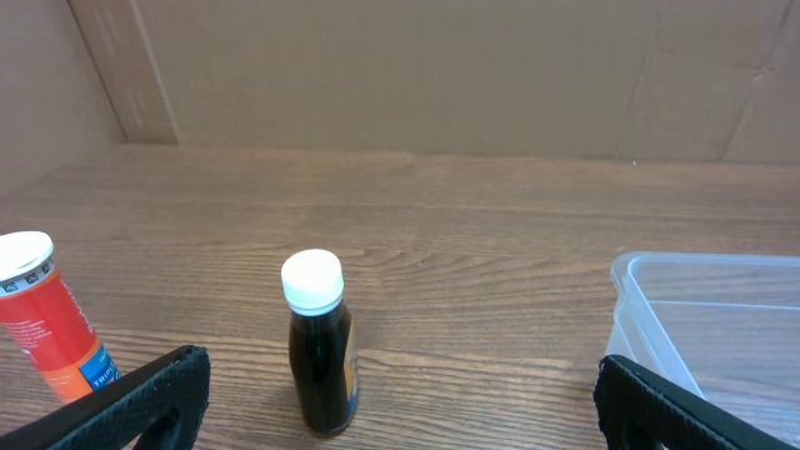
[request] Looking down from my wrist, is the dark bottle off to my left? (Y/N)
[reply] Y
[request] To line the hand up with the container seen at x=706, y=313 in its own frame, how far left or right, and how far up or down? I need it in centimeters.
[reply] right: 18.2 cm, then down: 7.9 cm
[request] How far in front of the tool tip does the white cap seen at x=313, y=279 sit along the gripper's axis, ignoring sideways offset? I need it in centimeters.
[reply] 9.4 cm
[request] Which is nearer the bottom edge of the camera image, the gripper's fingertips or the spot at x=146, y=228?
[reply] the gripper's fingertips
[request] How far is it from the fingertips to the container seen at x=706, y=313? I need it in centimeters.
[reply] 23.2 cm
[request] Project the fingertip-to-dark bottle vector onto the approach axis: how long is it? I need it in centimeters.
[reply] 8.6 cm
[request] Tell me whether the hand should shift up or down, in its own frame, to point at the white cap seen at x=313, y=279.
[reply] down
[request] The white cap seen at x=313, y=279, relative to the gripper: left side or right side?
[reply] left
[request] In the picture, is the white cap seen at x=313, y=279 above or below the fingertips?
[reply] above
